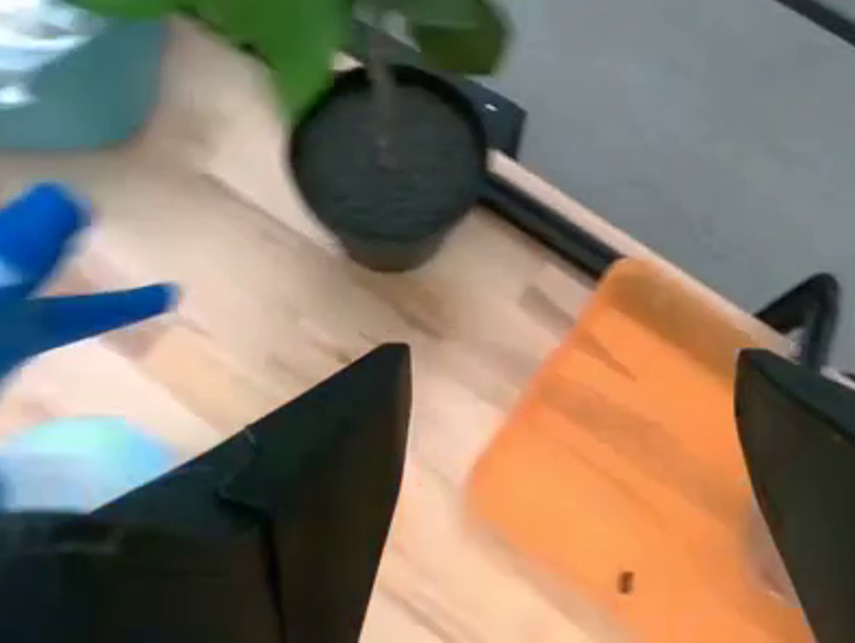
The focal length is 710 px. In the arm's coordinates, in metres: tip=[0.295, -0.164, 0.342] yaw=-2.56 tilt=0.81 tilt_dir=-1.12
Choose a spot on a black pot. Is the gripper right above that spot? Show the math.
Black pot: pixel (389, 177)
Where the gripper would land: (446, 536)
Error right in the picture ≈ -0.046 m
Error up in the picture ≈ 0.196 m
Picture right, in the arm's axes = (cos(yaw), sin(yaw)) = (cos(-2.56), sin(-2.56)) = (-0.836, -0.549)
Picture up, in the arm's axes = (-sin(yaw), cos(yaw)) = (0.549, -0.836)
Move = error right * picture right + error up * picture up = -0.046 * (-0.836, -0.549) + 0.196 * (0.549, -0.836) = (0.146, -0.139) m
New position = tip + move = (0.295, -0.164) + (0.146, -0.139) = (0.441, -0.303) m
Length of the move = sqrt(0.146^2 + (-0.139)^2) = 0.202 m
Lined up (within 0.02 m)? 0.202 >= 0.02, so no
